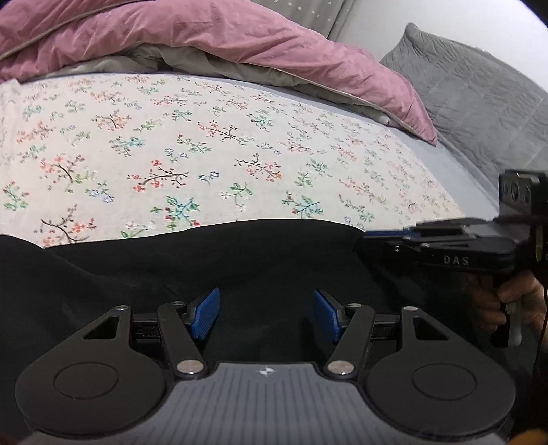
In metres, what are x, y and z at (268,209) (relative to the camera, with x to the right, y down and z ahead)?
(-0.001, -0.023, 0.246)

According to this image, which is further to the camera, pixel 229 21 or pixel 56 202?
pixel 229 21

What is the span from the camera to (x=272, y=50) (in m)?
0.503

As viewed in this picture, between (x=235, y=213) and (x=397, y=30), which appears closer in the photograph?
(x=235, y=213)

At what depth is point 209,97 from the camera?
39.3cm

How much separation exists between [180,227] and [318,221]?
0.395ft

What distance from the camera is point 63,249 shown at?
0.422 feet

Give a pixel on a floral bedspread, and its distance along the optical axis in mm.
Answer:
(206, 144), 290 mm

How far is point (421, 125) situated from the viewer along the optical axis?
808 millimetres

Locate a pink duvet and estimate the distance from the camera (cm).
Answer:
[240,38], 45.5 cm

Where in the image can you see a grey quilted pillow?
[480,89]

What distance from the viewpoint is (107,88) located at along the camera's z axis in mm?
327

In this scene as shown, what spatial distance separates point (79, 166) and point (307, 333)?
0.832 ft

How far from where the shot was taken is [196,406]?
0.150 feet

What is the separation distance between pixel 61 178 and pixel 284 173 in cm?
24.4

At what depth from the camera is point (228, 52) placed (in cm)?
45.9

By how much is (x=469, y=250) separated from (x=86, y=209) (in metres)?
0.299

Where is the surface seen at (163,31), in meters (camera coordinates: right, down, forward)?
(-0.215, -0.411, 0.368)

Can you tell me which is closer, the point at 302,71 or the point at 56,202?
the point at 56,202

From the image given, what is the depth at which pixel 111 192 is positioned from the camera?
0.193 meters
